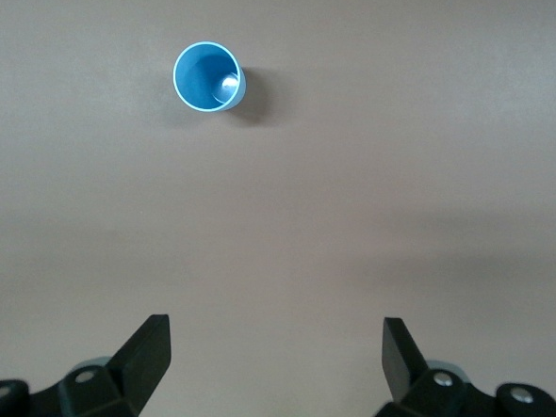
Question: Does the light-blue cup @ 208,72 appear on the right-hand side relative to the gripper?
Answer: no

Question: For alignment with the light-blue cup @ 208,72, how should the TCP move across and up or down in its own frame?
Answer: left: 0.119 m, then up: 0.186 m

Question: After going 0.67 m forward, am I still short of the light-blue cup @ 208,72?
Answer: no

